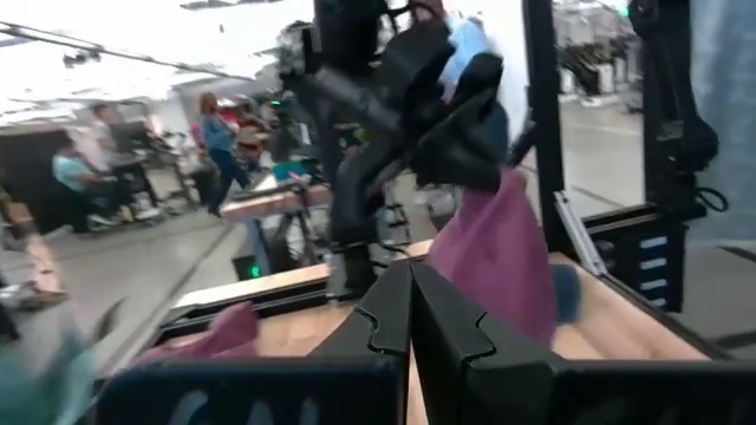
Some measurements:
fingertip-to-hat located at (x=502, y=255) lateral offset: Right 0.076 m
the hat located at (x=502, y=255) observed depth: 0.272 m
